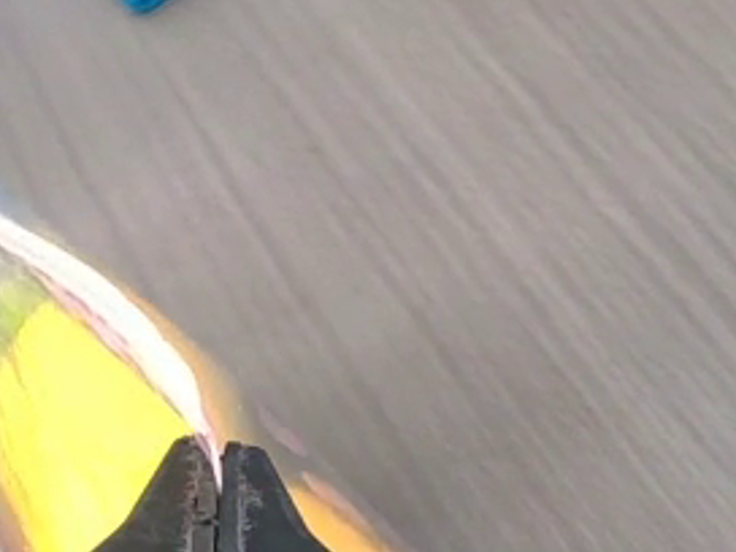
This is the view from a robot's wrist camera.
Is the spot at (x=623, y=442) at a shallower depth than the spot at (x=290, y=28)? yes
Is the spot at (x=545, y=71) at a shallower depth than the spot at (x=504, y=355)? no
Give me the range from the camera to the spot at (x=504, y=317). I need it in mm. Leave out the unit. 497
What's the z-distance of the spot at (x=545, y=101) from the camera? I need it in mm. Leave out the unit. 554
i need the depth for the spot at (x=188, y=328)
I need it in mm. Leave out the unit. 511
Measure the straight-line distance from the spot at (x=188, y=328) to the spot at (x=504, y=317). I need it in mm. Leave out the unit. 150
